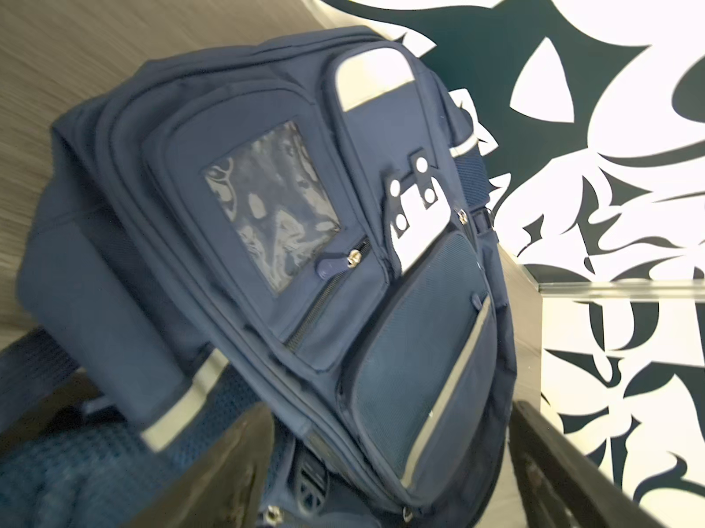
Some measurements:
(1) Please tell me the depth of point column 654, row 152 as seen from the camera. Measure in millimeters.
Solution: Roughly 355 mm.
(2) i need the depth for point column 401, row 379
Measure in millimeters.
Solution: Roughly 244 mm.
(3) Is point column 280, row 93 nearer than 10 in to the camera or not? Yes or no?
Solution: Yes.
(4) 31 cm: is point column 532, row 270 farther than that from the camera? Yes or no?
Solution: Yes.
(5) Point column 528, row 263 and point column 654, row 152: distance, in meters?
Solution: Roughly 0.383 m.
